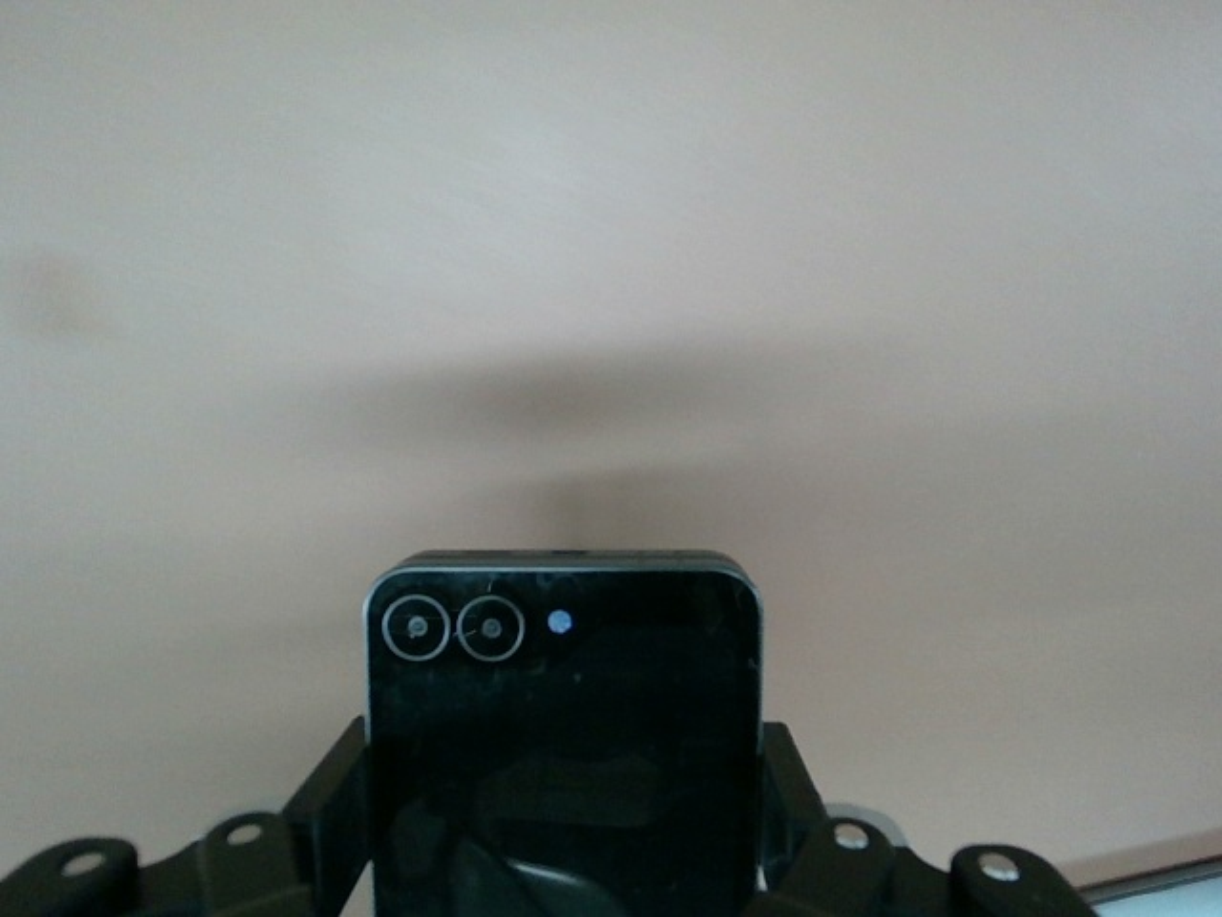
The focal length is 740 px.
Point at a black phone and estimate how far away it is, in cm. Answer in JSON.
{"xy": [562, 721], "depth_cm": 13.3}
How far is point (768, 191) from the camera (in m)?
0.281
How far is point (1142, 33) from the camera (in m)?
0.279
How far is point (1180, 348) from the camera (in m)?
0.313
